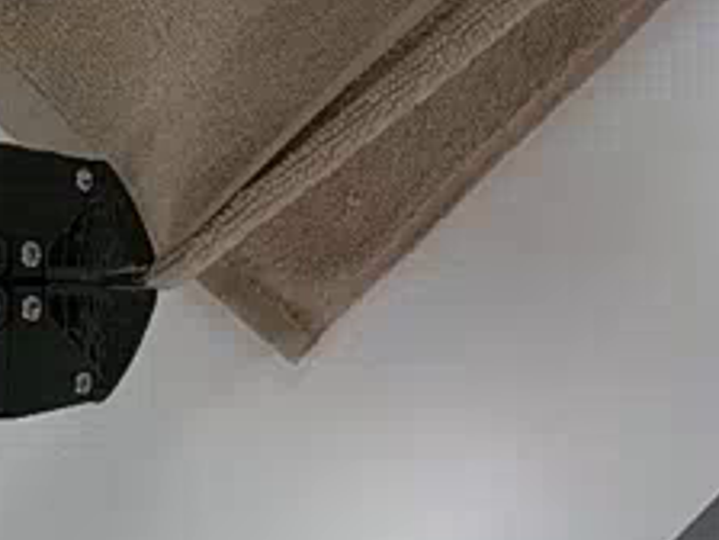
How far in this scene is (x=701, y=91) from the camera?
0.278 metres

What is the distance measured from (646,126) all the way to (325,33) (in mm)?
135

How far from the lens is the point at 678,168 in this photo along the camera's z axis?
283 mm

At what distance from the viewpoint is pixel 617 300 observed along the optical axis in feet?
0.950

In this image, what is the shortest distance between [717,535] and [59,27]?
143.2cm

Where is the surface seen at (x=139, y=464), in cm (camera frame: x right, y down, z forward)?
(-8.6, 7.6, 27.5)

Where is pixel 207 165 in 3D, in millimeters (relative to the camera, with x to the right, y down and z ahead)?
(-52, -36, 241)

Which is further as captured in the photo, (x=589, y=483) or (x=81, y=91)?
(x=589, y=483)

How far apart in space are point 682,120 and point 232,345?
20.2 cm

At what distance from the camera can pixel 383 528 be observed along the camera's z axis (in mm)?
294

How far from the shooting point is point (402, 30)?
242 millimetres

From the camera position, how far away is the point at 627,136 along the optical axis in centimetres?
27.7

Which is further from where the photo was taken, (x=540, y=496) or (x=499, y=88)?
(x=540, y=496)

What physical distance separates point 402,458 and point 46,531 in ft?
0.470

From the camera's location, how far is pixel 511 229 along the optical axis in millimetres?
278

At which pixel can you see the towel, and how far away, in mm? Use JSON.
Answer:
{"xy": [174, 40], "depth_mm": 236}

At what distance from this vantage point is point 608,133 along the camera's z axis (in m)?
0.276
